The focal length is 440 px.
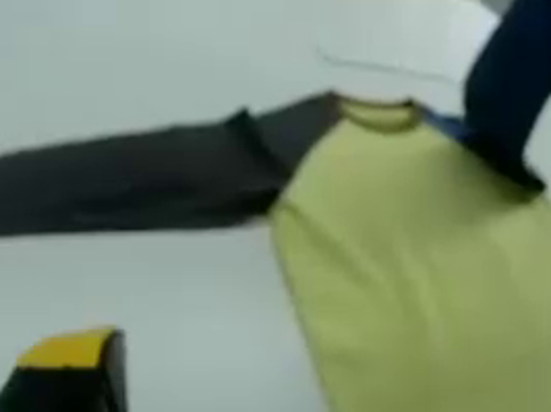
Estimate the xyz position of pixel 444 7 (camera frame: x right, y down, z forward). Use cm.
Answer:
(43.7, -52.9, 102.4)

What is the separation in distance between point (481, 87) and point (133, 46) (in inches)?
16.58

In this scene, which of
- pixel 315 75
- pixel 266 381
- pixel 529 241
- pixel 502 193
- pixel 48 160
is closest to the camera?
pixel 266 381

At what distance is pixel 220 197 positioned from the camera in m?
0.38

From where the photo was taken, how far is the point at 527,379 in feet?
0.98

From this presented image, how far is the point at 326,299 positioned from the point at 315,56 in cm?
40.7

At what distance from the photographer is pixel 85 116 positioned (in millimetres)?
409

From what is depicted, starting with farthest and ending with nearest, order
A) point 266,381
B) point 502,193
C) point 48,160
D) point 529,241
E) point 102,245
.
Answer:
point 502,193 > point 529,241 > point 48,160 > point 102,245 > point 266,381

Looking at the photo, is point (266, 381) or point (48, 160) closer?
point (266, 381)

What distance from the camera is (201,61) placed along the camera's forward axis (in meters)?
0.53

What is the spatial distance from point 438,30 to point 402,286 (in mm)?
722

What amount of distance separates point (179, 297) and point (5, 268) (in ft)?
0.44

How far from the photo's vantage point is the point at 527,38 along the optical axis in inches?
13.02

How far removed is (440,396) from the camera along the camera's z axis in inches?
11.09

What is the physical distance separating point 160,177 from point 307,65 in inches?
12.13

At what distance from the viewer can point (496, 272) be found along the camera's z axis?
380 millimetres

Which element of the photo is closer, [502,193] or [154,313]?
[154,313]

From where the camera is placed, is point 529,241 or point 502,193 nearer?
point 529,241

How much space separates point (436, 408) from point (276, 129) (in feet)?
1.02

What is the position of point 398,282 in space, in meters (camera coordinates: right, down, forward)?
(0.099, 0.065, 0.351)

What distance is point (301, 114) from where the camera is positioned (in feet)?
1.61

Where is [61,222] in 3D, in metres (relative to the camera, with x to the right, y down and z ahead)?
(-0.170, 0.017, 0.319)

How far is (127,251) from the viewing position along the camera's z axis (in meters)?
0.32
